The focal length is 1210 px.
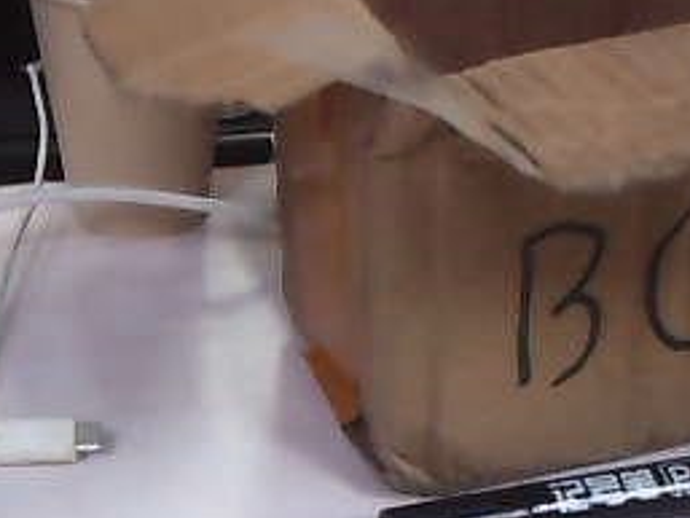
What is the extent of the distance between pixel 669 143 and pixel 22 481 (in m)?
0.20

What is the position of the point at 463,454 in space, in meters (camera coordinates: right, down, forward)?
(0.032, 0.053, 0.327)

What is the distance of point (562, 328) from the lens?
1.066 feet

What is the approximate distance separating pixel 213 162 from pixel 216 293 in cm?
6.6

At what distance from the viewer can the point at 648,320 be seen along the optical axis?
33.6cm

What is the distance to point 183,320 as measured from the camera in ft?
1.33

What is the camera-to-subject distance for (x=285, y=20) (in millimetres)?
276

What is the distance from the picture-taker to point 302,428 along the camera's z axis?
358mm

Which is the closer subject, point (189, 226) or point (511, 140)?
point (511, 140)

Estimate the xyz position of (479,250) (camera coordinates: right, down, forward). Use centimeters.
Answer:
(3.3, -0.2, 30.4)

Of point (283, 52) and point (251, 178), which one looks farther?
point (251, 178)

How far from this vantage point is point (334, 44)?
265mm

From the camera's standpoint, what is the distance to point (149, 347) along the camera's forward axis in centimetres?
39.2

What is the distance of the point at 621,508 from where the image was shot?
317mm

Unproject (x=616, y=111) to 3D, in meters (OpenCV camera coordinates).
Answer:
(0.053, -0.029, 0.242)

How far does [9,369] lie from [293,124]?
4.77 inches

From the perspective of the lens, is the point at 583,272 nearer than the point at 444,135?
No

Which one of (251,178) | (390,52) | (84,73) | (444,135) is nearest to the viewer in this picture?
(390,52)

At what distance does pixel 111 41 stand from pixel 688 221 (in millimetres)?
155

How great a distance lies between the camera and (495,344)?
0.32 meters

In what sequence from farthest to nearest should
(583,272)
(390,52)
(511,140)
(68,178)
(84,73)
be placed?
(68,178)
(84,73)
(583,272)
(390,52)
(511,140)

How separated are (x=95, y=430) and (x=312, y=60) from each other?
142 mm

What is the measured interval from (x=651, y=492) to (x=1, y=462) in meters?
0.18
